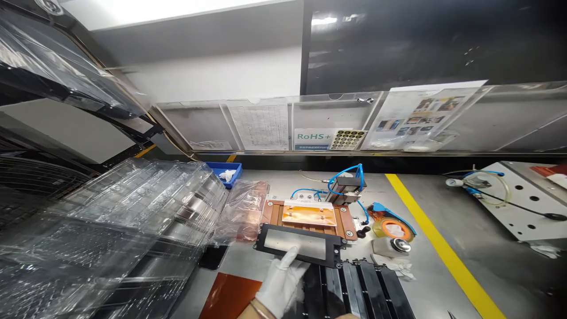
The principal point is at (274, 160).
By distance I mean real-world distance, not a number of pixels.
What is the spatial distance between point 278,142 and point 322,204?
36.6cm

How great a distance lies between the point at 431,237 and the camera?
49.0cm

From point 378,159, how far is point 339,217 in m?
1.584

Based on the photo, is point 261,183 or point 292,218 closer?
point 292,218

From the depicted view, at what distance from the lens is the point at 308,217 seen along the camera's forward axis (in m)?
0.456

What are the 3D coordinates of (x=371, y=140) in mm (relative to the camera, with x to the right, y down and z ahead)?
(371, -101, 534)

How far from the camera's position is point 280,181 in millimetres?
728

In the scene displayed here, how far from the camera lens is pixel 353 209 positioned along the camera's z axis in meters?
0.538

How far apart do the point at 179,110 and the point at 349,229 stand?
0.813 meters

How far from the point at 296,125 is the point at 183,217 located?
0.539 meters

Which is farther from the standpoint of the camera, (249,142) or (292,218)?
(249,142)

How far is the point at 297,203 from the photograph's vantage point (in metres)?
0.505

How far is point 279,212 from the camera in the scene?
0.511 m

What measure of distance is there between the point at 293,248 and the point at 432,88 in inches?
25.85

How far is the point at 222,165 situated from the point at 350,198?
0.649m

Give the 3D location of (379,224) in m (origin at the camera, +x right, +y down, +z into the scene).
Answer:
(0.377, 0.308, 0.501)

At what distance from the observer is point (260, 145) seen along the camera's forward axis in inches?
25.39

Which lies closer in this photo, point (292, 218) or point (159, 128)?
point (292, 218)

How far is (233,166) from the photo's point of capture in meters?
0.770

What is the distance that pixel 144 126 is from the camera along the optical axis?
48.9 centimetres

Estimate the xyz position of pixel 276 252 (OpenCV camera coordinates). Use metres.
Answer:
(0.006, 0.300, 0.344)
